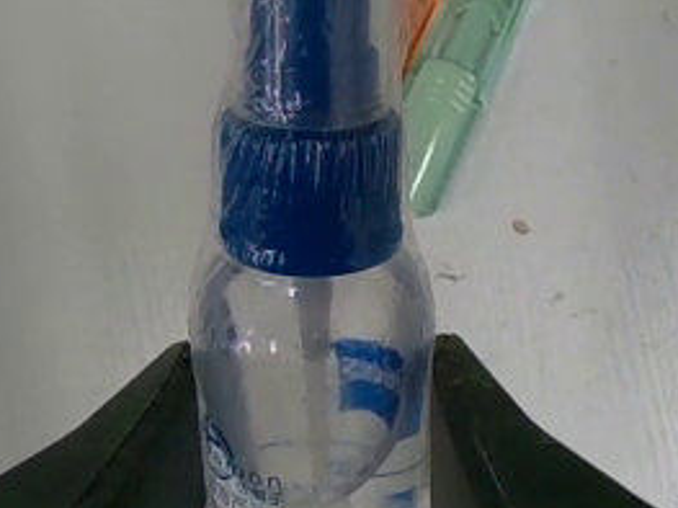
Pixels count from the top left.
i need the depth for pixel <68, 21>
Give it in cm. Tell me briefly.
Pixel <68, 21> lies at roughly 34.4 cm from the camera.

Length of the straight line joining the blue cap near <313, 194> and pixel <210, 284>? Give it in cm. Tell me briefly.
The distance of the blue cap near <313, 194> from pixel <210, 284> is about 2.0 cm.

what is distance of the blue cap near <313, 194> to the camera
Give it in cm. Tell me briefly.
The range from the camera to the blue cap near <313, 194> is 11.5 cm.

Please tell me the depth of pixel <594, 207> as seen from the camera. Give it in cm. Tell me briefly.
The camera sees pixel <594, 207> at a depth of 31.5 cm.

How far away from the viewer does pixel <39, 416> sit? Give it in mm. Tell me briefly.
The camera is separated from pixel <39, 416> by 348 mm.

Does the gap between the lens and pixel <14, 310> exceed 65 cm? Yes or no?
no

